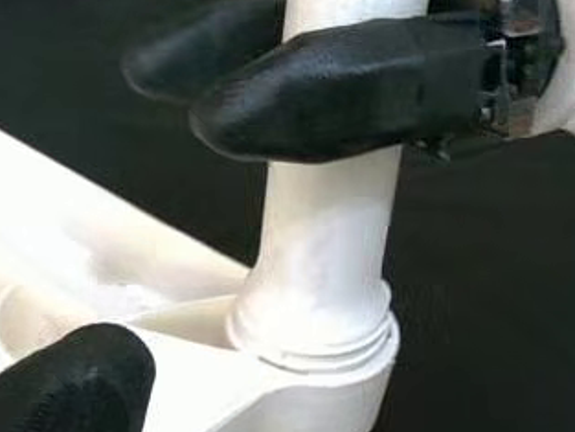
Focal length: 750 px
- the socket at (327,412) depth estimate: 9.6 in
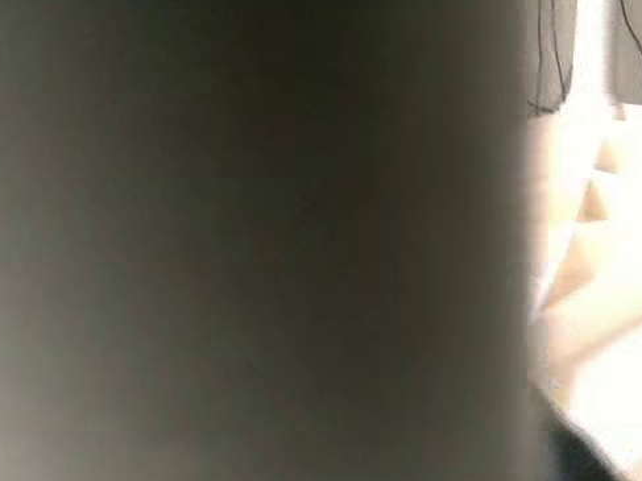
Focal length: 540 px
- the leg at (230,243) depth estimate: 1.9 in
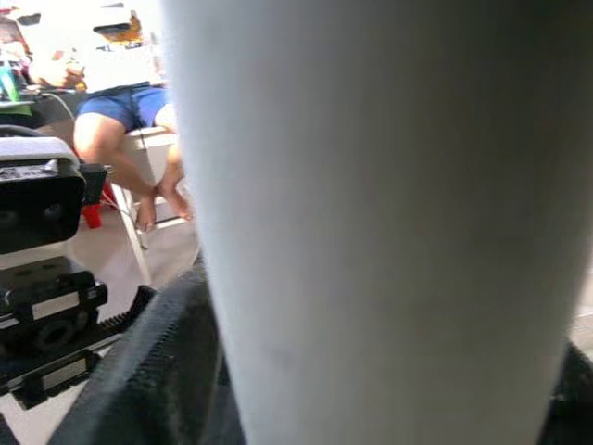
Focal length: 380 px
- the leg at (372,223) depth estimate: 1.9 in
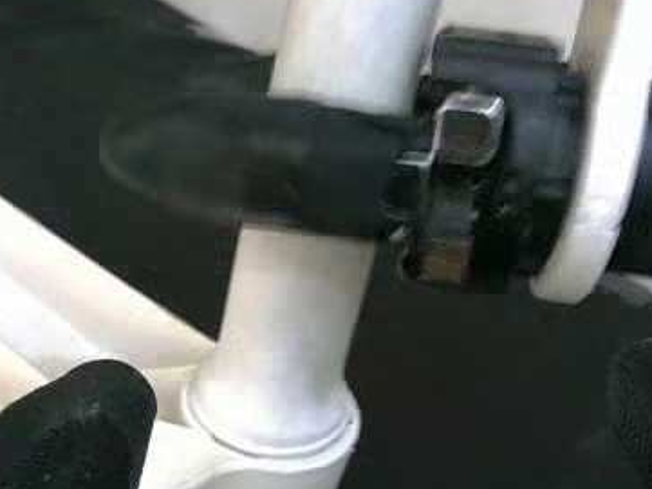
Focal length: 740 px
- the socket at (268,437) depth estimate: 9.7 in
